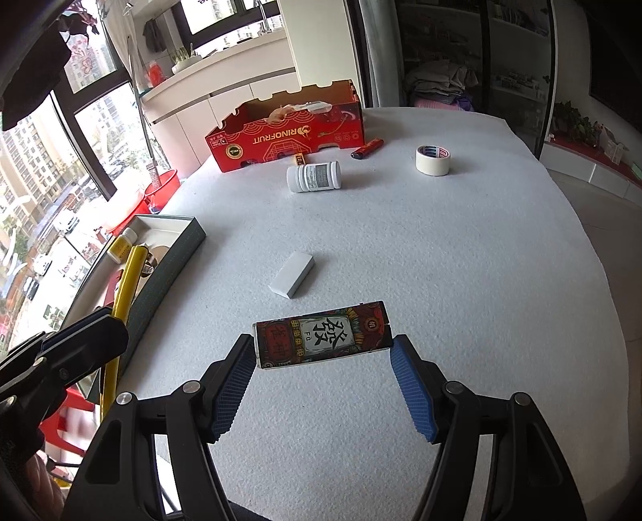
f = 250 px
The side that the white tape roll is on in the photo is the right.
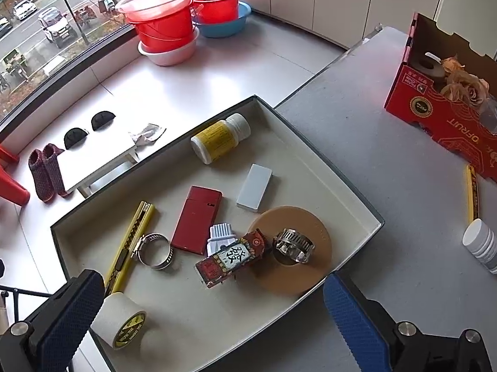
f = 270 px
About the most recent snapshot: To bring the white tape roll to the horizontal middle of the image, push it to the right.
